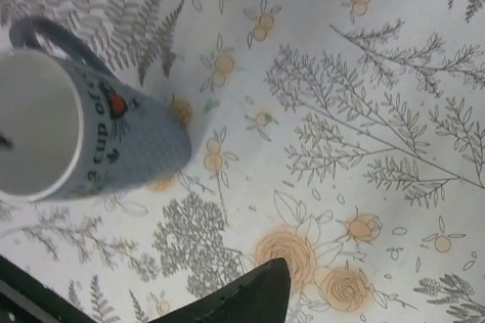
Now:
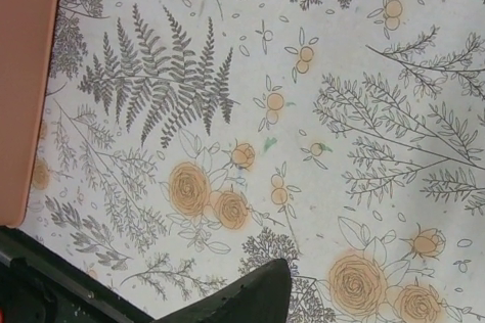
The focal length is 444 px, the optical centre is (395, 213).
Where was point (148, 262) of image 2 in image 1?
[42, 216]
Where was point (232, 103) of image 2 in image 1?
[175, 57]
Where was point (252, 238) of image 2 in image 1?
[175, 202]
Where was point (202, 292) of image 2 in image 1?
[105, 256]
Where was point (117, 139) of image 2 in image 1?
hidden
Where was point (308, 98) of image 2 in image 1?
[261, 66]
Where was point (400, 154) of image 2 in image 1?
[348, 137]
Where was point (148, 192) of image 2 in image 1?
hidden
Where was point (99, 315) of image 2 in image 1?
out of view
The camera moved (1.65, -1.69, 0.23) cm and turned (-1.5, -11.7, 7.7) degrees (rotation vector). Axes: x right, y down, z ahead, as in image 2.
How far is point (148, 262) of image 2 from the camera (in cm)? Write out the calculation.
Same point in image 1: (42, 216)
Lens distortion: too large to triangulate
Depth by eye: about 34.5 cm
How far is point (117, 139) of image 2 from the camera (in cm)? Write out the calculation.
Same point in image 1: hidden, so can't triangulate
Depth by eye: about 34.3 cm
